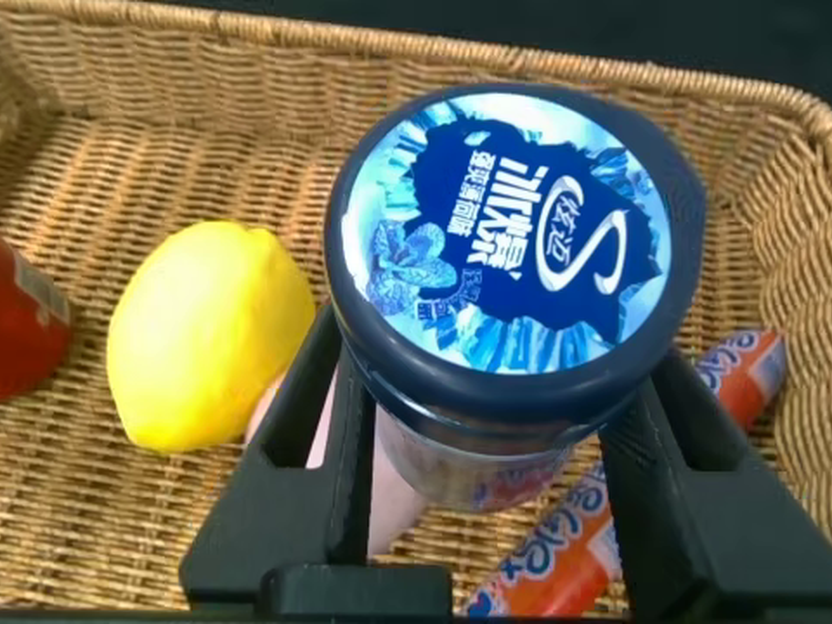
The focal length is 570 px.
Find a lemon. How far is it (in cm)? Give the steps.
Location: (212, 318)
Edges: (132, 439), (268, 232)
Size in pixels = sqrt((268 - 132)^2 + (439 - 232)^2) = 248 px
Real size: about 8.4 cm
Distance from the camera = focal length * real size / size in pixels = 570 * 8.4 / 248 = 19.3 cm
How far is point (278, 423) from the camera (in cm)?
8.2
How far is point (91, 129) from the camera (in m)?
0.290
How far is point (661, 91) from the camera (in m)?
0.234
